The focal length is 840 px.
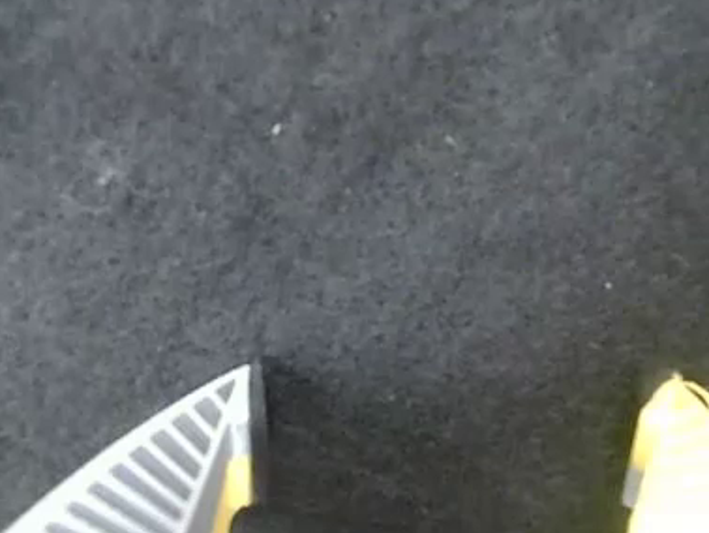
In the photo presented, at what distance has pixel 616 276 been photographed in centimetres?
12.4

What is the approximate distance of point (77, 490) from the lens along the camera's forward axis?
0.098 m

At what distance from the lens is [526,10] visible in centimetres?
11.6

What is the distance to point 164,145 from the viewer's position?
0.396ft

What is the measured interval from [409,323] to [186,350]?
0.034 meters

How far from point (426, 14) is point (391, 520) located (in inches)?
3.00

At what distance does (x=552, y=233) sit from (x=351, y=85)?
3.6cm

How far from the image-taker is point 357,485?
13.2 cm

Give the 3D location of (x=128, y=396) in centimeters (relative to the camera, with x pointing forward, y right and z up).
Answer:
(12.8, -3.5, -2.0)

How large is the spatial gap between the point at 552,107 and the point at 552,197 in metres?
0.013

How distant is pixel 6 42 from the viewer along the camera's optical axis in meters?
0.118

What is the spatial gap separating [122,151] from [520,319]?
0.206ft

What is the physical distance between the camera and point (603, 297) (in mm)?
125

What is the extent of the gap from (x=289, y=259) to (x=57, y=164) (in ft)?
0.119

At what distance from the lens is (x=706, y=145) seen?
120 millimetres

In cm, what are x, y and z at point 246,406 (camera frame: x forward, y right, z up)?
(11.3, -1.5, -1.9)

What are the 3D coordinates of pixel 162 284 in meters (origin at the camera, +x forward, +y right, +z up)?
(0.125, -0.029, -0.003)

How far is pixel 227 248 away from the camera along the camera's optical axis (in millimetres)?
124
